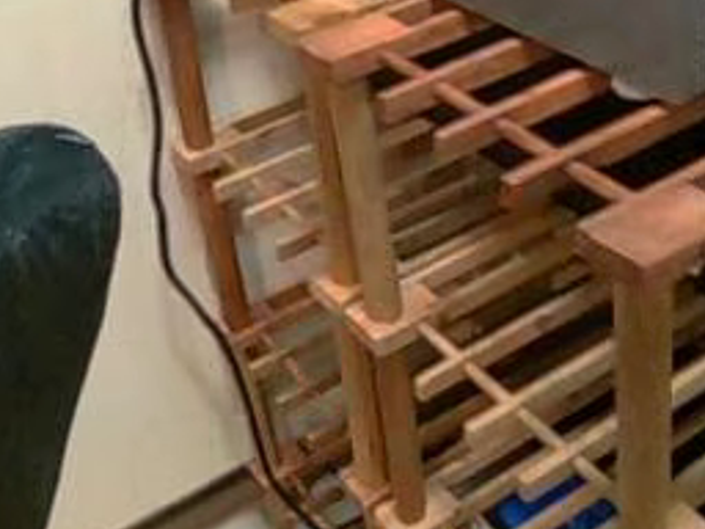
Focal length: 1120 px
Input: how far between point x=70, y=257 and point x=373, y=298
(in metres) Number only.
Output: 0.586
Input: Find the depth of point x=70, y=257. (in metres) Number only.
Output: 0.091
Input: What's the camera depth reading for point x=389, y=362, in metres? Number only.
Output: 0.707
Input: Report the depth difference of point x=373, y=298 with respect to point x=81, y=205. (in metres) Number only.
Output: 0.582
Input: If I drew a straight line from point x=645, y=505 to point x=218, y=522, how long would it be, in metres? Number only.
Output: 0.638
